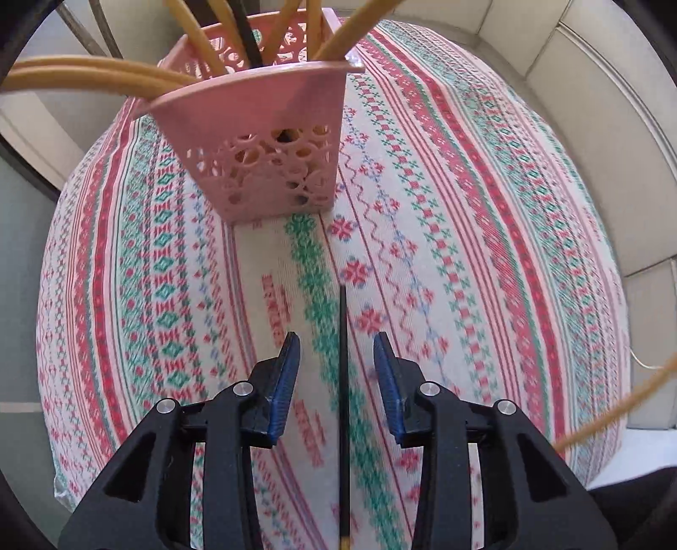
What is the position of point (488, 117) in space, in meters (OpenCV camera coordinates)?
(0.152, -0.160, 0.196)

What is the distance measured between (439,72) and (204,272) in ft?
0.957

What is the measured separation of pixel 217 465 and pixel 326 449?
8.5 centimetres

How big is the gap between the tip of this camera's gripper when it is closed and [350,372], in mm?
18

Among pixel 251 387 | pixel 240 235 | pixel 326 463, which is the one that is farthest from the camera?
pixel 240 235

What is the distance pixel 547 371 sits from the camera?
135mm

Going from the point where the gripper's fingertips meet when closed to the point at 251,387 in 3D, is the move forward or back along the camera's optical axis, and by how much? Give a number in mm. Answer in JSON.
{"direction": "back", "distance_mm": 45}

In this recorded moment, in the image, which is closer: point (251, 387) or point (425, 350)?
point (251, 387)

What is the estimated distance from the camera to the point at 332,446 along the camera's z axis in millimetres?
120

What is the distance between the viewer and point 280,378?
9.5 cm

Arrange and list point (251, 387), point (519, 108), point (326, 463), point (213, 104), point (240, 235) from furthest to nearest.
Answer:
point (519, 108) > point (240, 235) > point (326, 463) > point (251, 387) > point (213, 104)

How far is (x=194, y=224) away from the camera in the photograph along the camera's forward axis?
148 mm

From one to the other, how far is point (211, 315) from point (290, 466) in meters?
0.096

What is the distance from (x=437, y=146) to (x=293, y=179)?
0.125m

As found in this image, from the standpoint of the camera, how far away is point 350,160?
0.167 metres

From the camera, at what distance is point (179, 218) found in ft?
0.487

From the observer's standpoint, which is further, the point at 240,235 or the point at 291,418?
the point at 240,235

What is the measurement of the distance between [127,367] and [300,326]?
122 mm

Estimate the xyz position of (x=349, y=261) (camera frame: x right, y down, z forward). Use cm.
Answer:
(0.6, -0.8, 14.8)

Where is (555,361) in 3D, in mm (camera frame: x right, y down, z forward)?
(162, 64, 137)

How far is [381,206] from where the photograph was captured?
0.520 feet

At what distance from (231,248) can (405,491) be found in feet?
0.593

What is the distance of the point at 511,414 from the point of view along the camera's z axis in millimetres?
60

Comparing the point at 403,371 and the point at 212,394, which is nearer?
the point at 403,371

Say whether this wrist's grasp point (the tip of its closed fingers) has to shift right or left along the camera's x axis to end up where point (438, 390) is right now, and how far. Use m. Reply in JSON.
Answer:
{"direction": "right", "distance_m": 0.033}

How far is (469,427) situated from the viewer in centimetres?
6.2

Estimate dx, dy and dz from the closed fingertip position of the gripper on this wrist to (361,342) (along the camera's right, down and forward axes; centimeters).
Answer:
(1.2, 0.0, 0.5)
